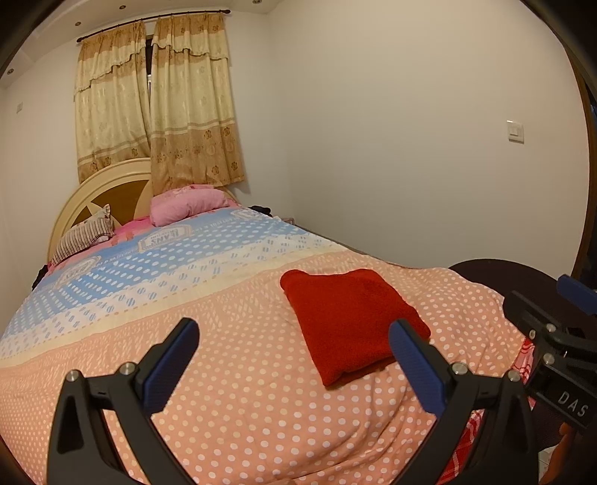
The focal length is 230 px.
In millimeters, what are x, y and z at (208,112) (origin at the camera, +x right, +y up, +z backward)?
(-670, 1138, -1481)

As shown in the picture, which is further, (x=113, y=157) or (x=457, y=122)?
(x=113, y=157)

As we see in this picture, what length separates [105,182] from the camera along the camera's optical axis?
3.936 feet

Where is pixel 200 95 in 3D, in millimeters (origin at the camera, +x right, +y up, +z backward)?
(-736, 1274, -1393)

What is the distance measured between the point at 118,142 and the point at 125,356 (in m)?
1.679

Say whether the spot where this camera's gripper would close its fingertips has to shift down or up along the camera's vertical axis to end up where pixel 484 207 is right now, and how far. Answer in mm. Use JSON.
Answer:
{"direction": "up", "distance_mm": 263}

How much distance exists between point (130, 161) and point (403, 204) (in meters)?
1.901

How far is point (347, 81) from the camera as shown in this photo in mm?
1136

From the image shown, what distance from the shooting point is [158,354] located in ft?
0.239

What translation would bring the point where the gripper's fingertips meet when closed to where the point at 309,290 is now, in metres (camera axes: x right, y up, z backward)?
(0.032, -0.032, -0.283)

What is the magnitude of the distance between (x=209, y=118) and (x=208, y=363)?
181.6cm

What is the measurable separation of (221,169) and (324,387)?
1774 millimetres

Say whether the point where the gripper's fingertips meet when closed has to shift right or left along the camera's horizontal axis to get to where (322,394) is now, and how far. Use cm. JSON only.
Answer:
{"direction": "right", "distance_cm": 4.0}

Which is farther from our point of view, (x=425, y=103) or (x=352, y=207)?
(x=352, y=207)

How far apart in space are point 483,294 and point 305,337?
36.4 centimetres

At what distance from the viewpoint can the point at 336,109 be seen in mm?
1316

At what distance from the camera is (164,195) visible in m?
1.430

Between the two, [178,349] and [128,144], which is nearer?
[178,349]

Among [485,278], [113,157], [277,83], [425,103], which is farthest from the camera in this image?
[277,83]

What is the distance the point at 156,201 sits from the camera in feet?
4.519

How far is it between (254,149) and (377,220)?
1209mm

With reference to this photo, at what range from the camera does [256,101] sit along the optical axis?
5.543 feet

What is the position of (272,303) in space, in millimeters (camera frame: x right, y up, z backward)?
(-37, -98, -443)

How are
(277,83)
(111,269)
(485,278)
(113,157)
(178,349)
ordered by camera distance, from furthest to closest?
(277,83) > (113,157) > (111,269) > (485,278) > (178,349)

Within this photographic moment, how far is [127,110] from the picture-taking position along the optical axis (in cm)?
111.6

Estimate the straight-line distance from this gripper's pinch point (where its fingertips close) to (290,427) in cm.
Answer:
18.9

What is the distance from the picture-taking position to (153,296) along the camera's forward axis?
0.503 m
